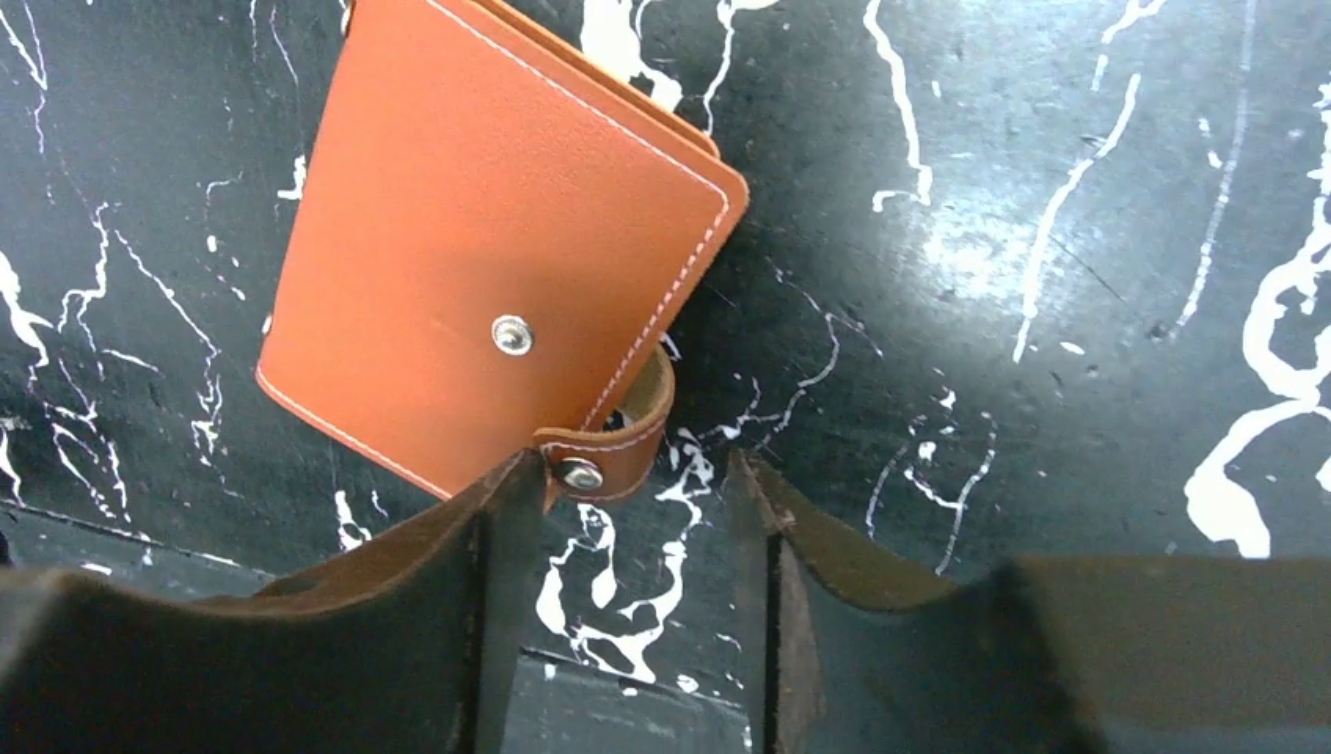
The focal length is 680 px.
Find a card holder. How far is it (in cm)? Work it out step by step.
Position in the image: (520, 212)
Opposite edges: (305, 188), (669, 322)
Size in the image = √((669 − 305)² + (322 − 188)²) = 388 px
True size ≈ 7.7 cm
Depth = focal length × true size ÷ size in the image = 680 × 7.7 ÷ 388 = 13.5 cm
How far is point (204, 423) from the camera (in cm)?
19.4
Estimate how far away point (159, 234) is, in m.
0.166
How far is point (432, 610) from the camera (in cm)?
8.0
